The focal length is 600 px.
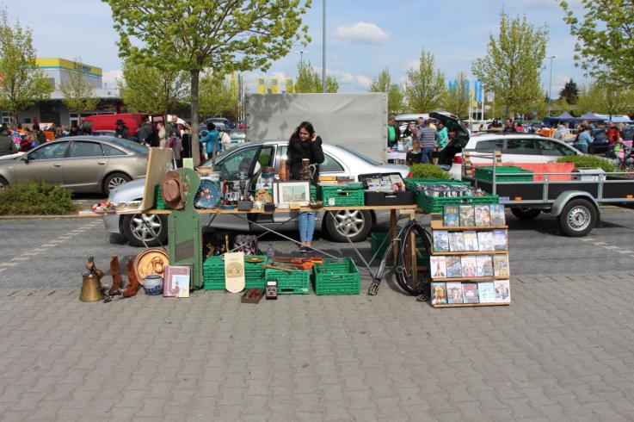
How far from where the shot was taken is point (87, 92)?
161 ft

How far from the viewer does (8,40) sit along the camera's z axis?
3027 centimetres

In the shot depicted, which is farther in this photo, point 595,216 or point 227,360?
point 595,216

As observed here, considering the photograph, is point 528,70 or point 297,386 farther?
point 528,70

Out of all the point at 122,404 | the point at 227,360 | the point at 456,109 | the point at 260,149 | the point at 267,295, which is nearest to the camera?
the point at 122,404

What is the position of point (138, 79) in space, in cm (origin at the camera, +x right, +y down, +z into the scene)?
(-1038, -765, 3472)

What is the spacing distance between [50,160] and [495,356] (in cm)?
1314

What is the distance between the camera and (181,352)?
518 centimetres

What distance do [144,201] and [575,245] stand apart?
272 inches

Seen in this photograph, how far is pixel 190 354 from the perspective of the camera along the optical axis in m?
5.14

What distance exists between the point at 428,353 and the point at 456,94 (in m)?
56.8

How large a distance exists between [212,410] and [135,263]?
343cm

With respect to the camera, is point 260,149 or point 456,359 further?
point 260,149

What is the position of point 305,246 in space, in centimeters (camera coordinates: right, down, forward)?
(-15, 49, 814)

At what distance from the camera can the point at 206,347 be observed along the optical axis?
5.29 m

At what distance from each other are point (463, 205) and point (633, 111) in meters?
54.8

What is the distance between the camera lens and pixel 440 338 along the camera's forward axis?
18.1 feet

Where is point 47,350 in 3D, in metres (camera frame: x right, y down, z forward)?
(-2.37, 1.22, 5.25)

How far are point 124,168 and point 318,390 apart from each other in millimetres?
11757

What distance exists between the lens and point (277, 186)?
6.75 meters

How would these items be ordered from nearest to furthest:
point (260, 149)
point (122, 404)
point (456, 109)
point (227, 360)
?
point (122, 404) → point (227, 360) → point (260, 149) → point (456, 109)

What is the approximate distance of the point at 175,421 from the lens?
3994 mm

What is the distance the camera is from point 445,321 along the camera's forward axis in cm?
595
